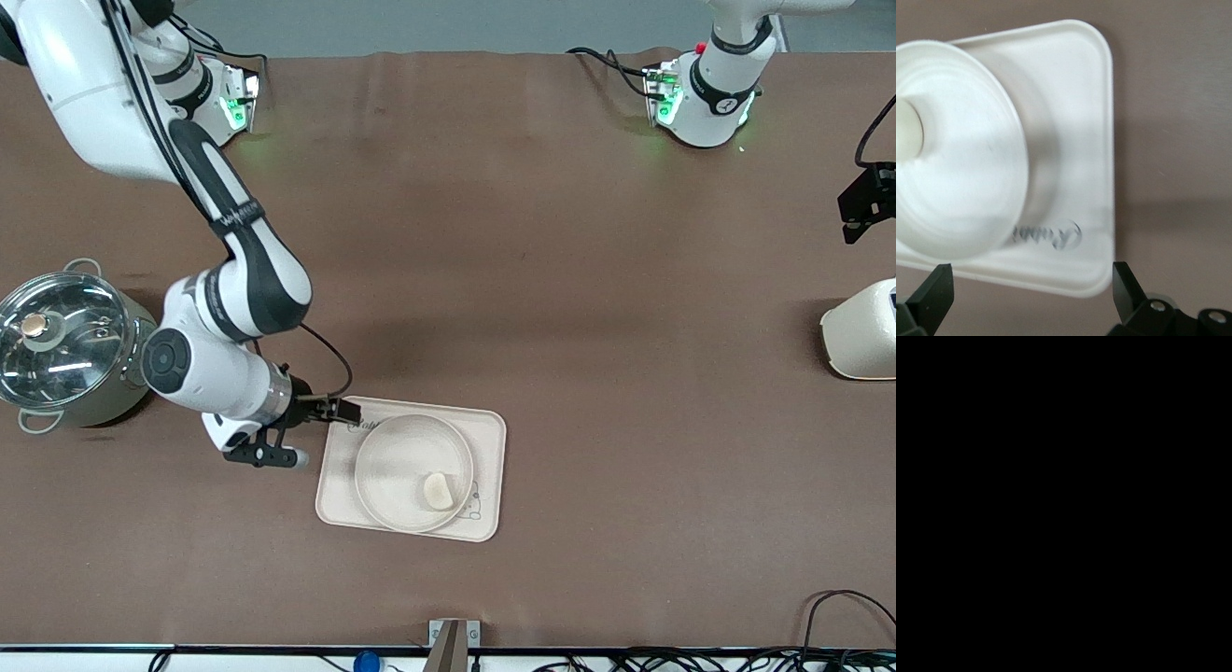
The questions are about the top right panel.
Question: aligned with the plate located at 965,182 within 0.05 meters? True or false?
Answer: false

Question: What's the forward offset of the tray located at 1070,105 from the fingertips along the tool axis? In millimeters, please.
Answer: 61 millimeters more.

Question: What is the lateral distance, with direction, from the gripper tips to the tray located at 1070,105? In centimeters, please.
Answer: 2.7 centimeters to the right, approximately.

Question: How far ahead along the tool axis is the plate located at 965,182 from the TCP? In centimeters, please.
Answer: Estimated 10.3 centimeters.

